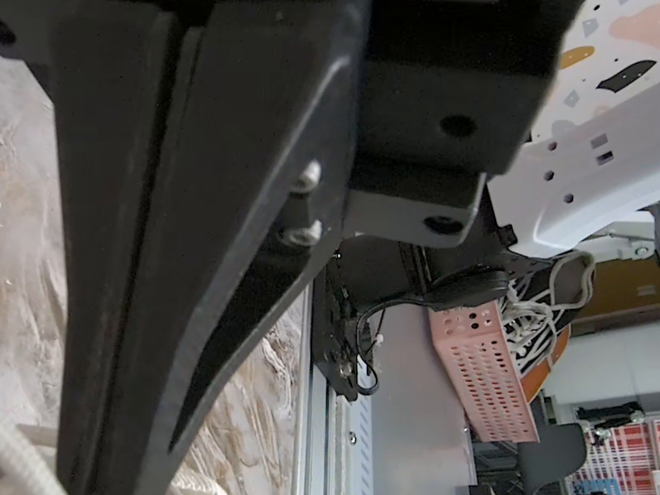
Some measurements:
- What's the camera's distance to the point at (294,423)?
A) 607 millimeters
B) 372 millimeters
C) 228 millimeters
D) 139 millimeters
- B
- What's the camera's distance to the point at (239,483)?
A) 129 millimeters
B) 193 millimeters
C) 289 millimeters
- C
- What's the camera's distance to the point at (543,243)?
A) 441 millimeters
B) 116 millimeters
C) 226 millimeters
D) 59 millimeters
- A
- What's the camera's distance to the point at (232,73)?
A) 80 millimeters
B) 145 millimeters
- A
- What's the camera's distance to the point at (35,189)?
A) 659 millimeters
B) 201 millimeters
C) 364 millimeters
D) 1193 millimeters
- B
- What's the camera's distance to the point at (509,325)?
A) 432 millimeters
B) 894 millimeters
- B
